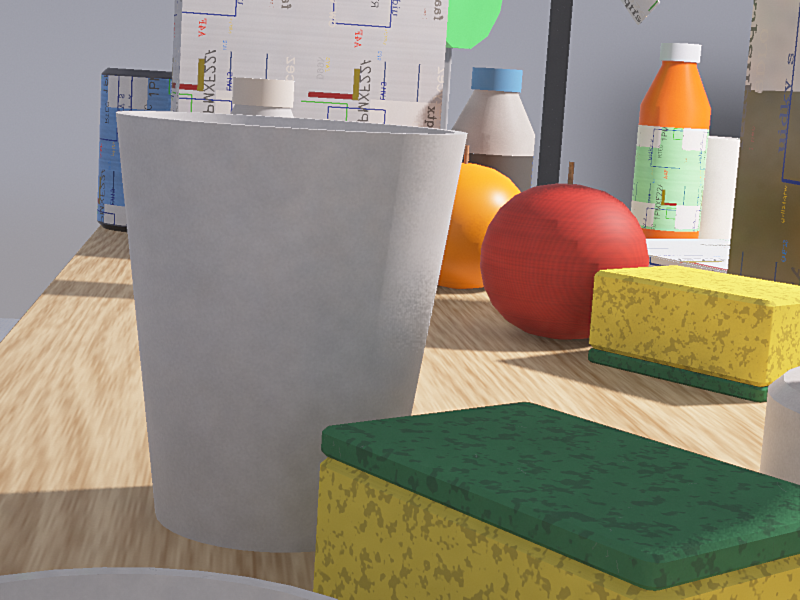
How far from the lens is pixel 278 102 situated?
0.68 meters

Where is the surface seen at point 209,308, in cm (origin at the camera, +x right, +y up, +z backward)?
(-4.3, -0.2, -31.7)

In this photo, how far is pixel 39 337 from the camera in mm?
571

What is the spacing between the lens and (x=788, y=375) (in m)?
0.40

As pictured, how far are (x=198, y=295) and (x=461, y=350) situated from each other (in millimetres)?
294

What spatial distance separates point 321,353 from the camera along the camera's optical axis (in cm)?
31.8

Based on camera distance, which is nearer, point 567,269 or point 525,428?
point 525,428

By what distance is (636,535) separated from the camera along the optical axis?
0.763ft

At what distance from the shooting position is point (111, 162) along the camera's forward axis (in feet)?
3.12

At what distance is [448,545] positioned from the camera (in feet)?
0.86

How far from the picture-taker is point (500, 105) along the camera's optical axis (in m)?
0.83

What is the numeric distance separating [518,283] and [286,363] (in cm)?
30.8

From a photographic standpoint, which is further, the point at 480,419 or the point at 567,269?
the point at 567,269

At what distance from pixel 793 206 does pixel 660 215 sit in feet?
1.29

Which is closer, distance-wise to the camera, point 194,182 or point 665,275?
point 194,182

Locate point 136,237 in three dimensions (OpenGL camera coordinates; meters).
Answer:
(-0.062, 0.015, -0.330)

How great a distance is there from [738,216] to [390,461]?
1.608 ft
